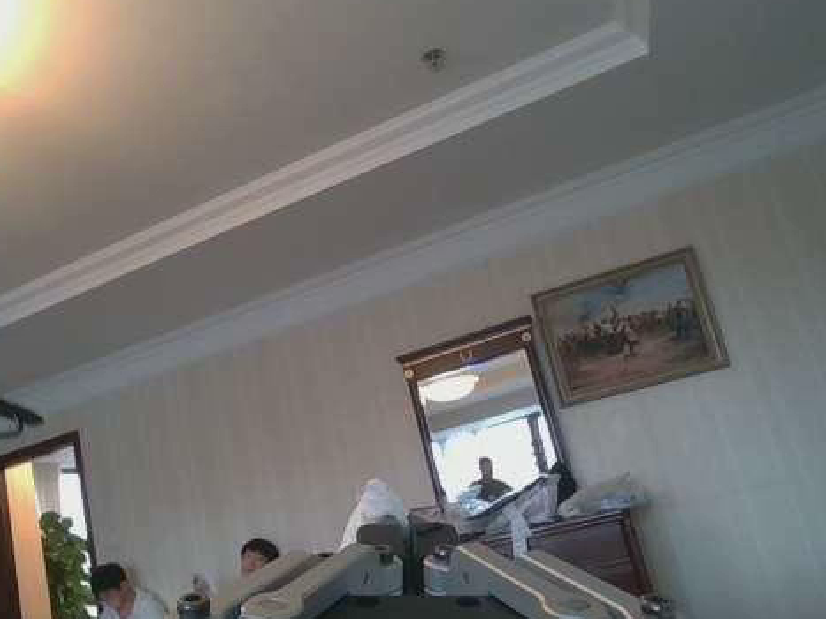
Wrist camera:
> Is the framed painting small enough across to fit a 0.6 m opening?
no
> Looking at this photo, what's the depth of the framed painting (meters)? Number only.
3.45
